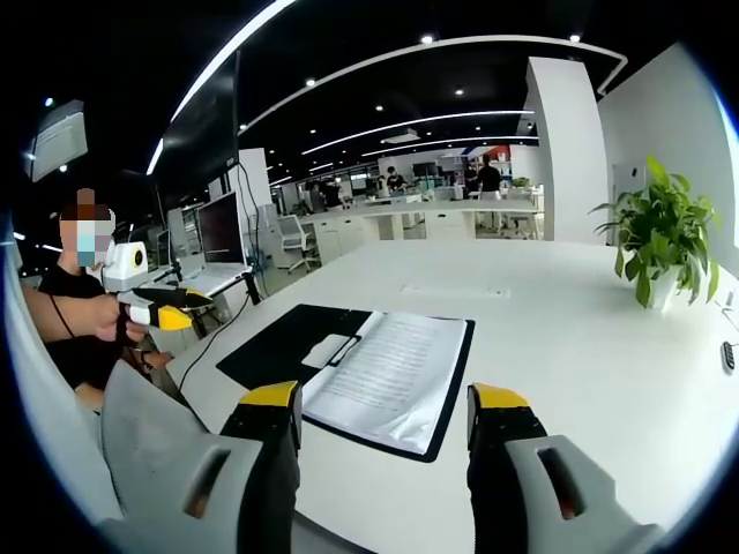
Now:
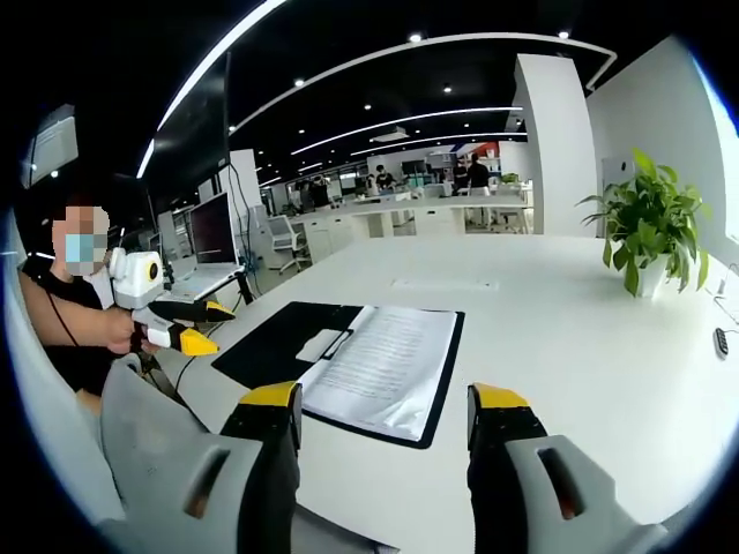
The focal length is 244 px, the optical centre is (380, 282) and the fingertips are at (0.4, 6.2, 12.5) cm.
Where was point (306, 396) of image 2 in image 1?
[311, 403]
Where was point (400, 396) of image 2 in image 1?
[406, 407]
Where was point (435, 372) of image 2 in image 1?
[444, 383]
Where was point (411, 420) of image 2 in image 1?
[417, 433]
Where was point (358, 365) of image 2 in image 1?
[365, 373]
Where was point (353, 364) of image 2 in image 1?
[360, 372]
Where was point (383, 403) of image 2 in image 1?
[390, 414]
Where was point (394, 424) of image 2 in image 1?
[400, 436]
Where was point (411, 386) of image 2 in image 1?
[419, 396]
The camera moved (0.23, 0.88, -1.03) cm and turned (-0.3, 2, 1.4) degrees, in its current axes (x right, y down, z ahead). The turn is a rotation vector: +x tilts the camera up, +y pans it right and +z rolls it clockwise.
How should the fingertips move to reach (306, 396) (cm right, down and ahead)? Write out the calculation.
In image 1: (311, 403)
Lens distortion: too large to triangulate
Depth by eye ≈ 32.6 cm
Right of the camera ≈ -11.0 cm
Down from the camera ≈ 17.2 cm
From the fingertips = (right, down, depth) - fingertips = (-11.0, 17.2, 32.6) - (0.4, 6.2, 12.5) = (-11.4, 11.0, 20.1) cm
Between the fingers? no
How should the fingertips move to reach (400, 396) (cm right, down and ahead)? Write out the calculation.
In image 1: (406, 407)
Lens distortion: small
Without the rotation = (406, 407) rotated by (0.3, -2, -1.4) degrees = (400, 404)
Disparity in y = 404 - 396 = 8 px, too small to triangulate
Depth by eye ≈ 30.1 cm
Right of the camera ≈ 2.7 cm
Down from the camera ≈ 15.3 cm
From the fingertips = (right, down, depth) - fingertips = (2.7, 15.3, 30.1) - (0.4, 6.2, 12.5) = (2.3, 9.1, 17.6) cm
Between the fingers? no
